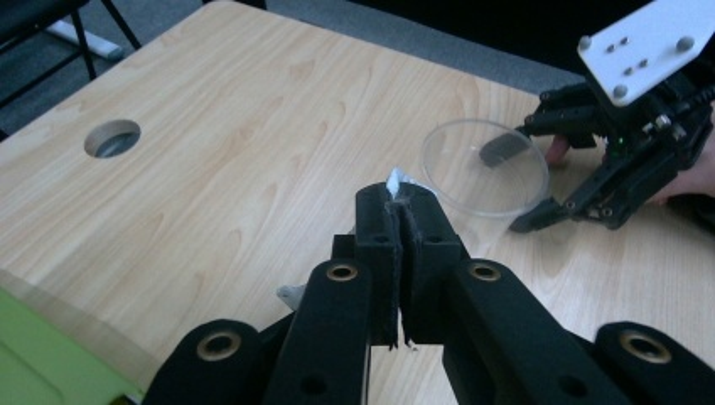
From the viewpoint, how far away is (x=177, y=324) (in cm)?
24.6

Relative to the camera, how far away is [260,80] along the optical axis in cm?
38.7

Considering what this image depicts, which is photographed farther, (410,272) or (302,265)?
(302,265)

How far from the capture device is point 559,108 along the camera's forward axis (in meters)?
0.282

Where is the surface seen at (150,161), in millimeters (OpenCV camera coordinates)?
(-185, -37, 326)

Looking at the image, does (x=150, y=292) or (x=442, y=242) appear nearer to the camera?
(x=442, y=242)

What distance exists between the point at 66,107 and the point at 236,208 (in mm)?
232

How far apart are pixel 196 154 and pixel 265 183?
0.075 metres

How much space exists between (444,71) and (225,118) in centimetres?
23.2

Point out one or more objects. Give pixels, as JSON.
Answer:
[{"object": "cup", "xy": [484, 166]}, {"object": "small white scrap", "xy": [393, 179]}]

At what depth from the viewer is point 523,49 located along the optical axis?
1019 millimetres

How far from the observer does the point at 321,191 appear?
30.6 centimetres

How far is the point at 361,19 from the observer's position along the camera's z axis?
143.6 centimetres

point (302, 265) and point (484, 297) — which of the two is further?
point (302, 265)

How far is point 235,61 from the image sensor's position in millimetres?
406

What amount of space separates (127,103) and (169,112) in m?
0.048

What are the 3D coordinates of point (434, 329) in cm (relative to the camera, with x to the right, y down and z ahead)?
(1.7, 2.9, 8.3)

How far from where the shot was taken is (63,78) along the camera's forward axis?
4.076 feet
